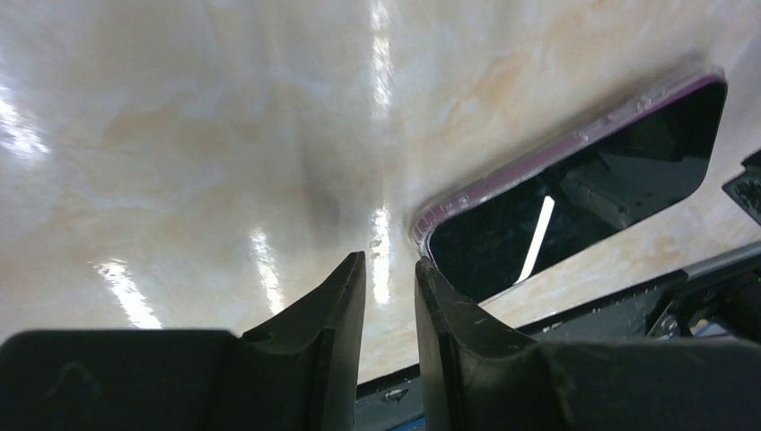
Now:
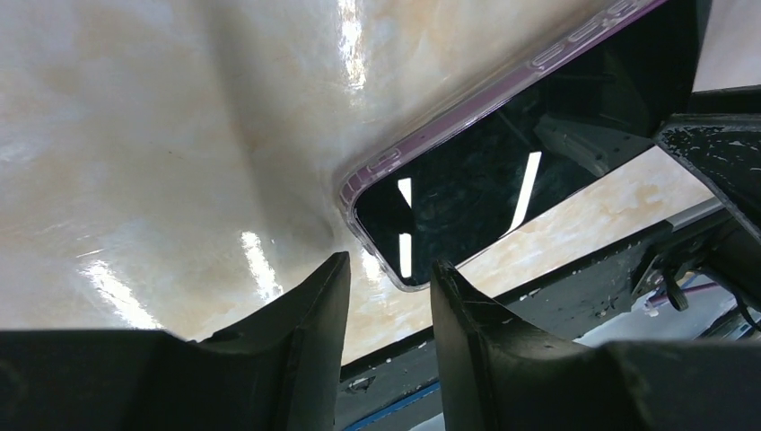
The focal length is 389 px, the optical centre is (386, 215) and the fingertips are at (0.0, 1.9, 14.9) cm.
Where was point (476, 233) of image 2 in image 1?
[517, 268]
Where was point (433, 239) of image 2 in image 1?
[482, 269]
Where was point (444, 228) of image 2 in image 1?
[493, 261]
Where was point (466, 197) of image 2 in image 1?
[513, 237]
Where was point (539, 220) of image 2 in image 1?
[568, 261]
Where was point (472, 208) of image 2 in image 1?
[517, 246]
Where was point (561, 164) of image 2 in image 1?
[589, 215]
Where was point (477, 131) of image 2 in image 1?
[530, 183]
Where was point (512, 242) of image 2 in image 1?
[543, 278]
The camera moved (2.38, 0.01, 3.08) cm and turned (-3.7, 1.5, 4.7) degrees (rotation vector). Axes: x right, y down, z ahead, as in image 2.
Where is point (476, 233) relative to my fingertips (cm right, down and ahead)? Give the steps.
In image 1: (517, 268)
Lens distortion: small
With the camera's turn undone = (517, 268) rotated by (3.7, -1.5, -4.7) degrees = (508, 232)
Disparity in x = 508 - 476 = 32 px
Pixels from centre = 508 - 386 = 122 px
Depth = (focal length × move right - pixels from centre × move ahead) / disparity = (389 × 2.38 - 122 × 3.08) / 32 = (925.82 - 375.76) / 32 = 550.06 / 32 = 17.2 cm
Right of the camera = (x - centre x) × depth / focal length = (476 - 386) × 17.2 / 389 = 4.0 cm
Down from the camera = (y - centre y) × depth / focal length = (233 - 215) × 17.2 / 389 = 0.8 cm
Offset = (right, down, depth) - fingertips = (4.0, 0.8, 17.2) - (0.0, 1.9, 14.9) = (4.0, -1.1, 2.3) cm
Between the fingers? no
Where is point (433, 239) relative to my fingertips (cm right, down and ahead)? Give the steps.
In image 1: (482, 269)
Lens distortion: small
With the camera's turn undone = (482, 269) rotated by (3.7, -1.5, -4.7) degrees = (474, 236)
Disparity in x = 474 - 433 = 41 px
Pixels from centre = 474 - 386 = 88 px
Depth = (focal length × move right - pixels from centre × move ahead) / disparity = (389 × 2.38 - 88 × 3.08) / 41 = (925.82 - 271.04) / 41 = 654.78 / 41 = 16.0 cm
Right of the camera = (x - centre x) × depth / focal length = (433 - 386) × 16.0 / 389 = 1.9 cm
Down from the camera = (y - centre y) × depth / focal length = (239 - 215) × 16.0 / 389 = 1.0 cm
Offset = (right, down, depth) - fingertips = (1.9, 1.0, 16.0) - (0.0, 1.9, 14.9) = (1.9, -0.9, 1.1) cm
Between the fingers? maybe
